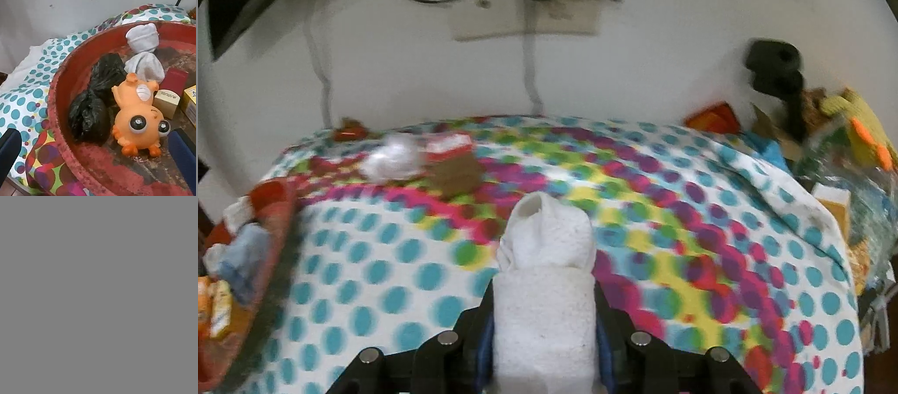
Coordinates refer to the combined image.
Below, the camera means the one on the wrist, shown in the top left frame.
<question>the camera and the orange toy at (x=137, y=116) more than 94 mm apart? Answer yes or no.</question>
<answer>Yes.</answer>
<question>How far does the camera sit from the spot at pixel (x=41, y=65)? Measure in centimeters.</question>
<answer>55.9 cm.</answer>
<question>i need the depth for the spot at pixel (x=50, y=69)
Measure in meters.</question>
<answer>0.539 m.</answer>
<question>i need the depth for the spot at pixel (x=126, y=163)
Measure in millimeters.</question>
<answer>170 mm.</answer>
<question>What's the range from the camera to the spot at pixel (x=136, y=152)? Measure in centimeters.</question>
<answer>15.2 cm.</answer>
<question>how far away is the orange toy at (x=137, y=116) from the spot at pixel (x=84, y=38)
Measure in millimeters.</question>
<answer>489 mm.</answer>
